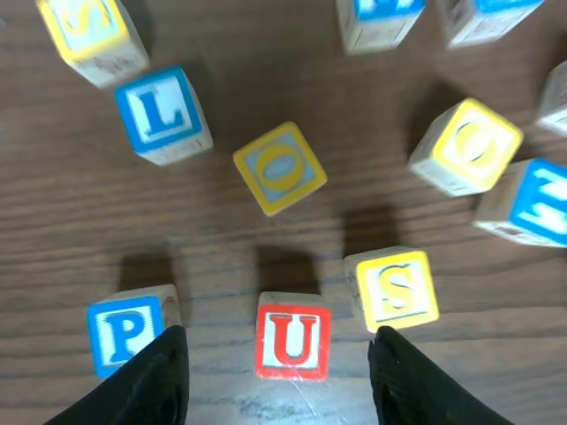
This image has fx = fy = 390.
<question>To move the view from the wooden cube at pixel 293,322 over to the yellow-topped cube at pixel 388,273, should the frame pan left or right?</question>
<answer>Right.</answer>
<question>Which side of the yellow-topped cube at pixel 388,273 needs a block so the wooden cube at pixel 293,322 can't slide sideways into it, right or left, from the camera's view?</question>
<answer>Left.</answer>
